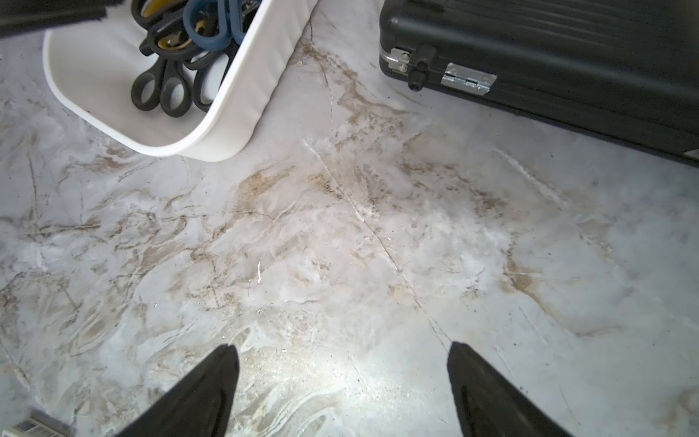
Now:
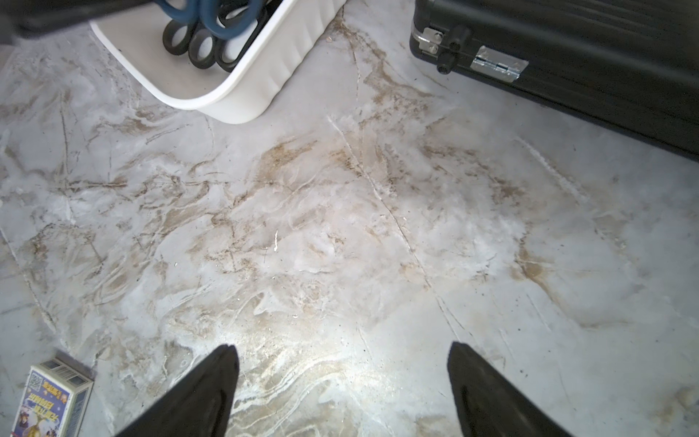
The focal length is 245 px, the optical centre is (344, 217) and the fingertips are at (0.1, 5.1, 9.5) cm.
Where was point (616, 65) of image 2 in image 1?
[581, 75]
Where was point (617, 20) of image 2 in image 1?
[577, 32]
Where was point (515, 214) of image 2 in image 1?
[499, 226]
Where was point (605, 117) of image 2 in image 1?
[578, 123]
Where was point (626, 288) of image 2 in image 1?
[617, 292]
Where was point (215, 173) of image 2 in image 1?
[192, 207]
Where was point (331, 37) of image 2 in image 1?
[301, 61]
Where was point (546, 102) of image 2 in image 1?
[519, 111]
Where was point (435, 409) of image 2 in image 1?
[437, 435]
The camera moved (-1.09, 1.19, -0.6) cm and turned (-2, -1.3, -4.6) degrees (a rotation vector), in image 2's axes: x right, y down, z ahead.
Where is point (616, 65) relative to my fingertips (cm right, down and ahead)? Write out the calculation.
Same point in image 1: (581, 75)
Lens distortion: small
With the camera's turn undone = (581, 75) rotated by (2, 1.3, 4.6) degrees = (609, 81)
Shift in y = 81 - 65 = 16 px
Pixels from centre = 81 - 217 = -136 px
Depth = (focal length * move down - pixels from centre * move ahead) / shift = (245 * 1.19 - (-136) * (-0.6)) / 16 = (291.55 - 81.6) / 16 = 209.95 / 16 = 13.1 cm
Right of the camera: about 14.6 cm
Down from the camera: about -7.6 cm
From the fingertips = (right, down, depth) - fingertips = (14.6, -7.6, 13.1) - (0.1, 5.1, 9.5) = (14.5, -12.7, 3.6) cm
Between the fingers? no
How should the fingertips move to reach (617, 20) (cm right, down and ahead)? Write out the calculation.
Same point in image 1: (577, 32)
Lens distortion: small
With the camera's turn undone = (577, 32) rotated by (2, 1.3, 4.6) degrees = (610, 34)
Shift in y = 34 - 20 = 14 px
Pixels from centre = 34 - 217 = -183 px
Depth = (focal length * move down - pixels from centre * move ahead) / shift = (245 * 1.19 - (-183) * (-0.6)) / 14 = (291.55 - 109.8) / 14 = 181.75 / 14 = 13.0 cm
Right of the camera: about 14.6 cm
Down from the camera: about -9.7 cm
From the fingertips = (right, down, depth) - fingertips = (14.6, -9.7, 13.0) - (0.1, 5.1, 9.5) = (14.5, -14.8, 3.5) cm
Between the fingers? no
